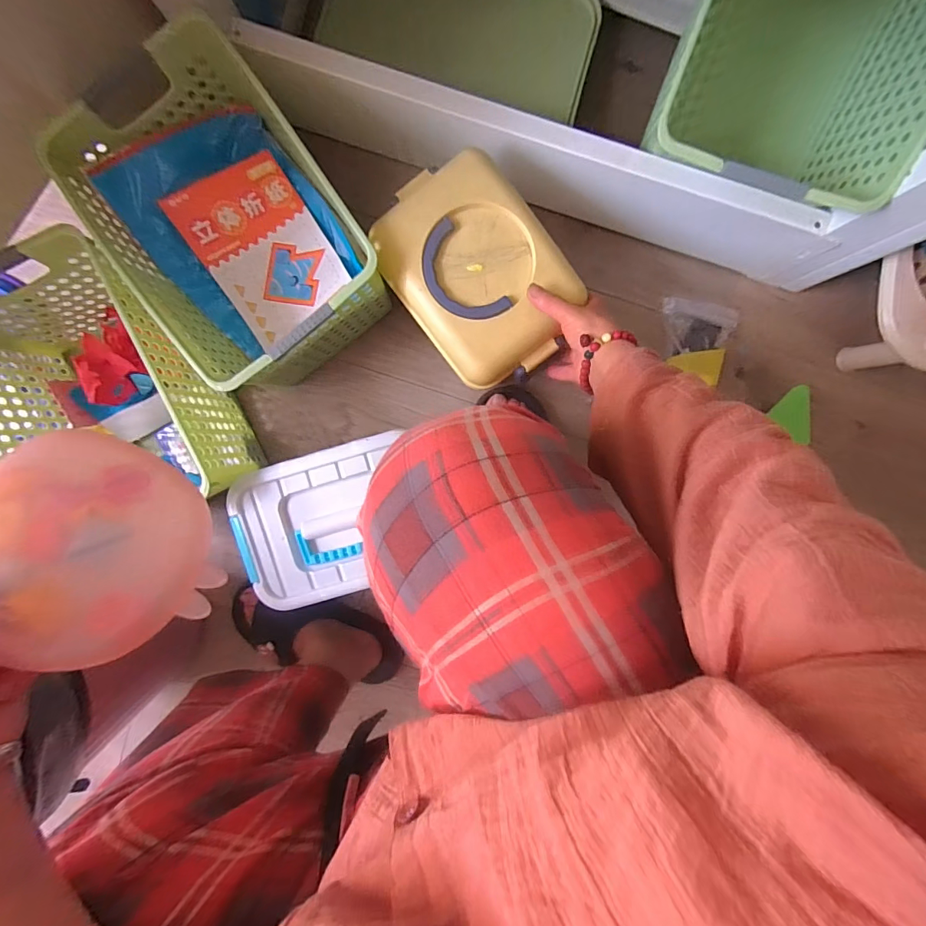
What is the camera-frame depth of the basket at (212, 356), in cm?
49.8
